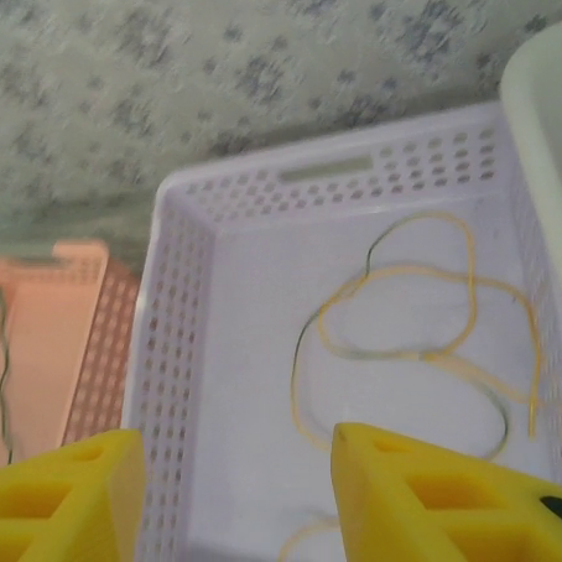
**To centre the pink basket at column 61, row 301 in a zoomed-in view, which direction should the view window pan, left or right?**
left

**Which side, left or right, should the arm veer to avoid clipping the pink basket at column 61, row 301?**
right

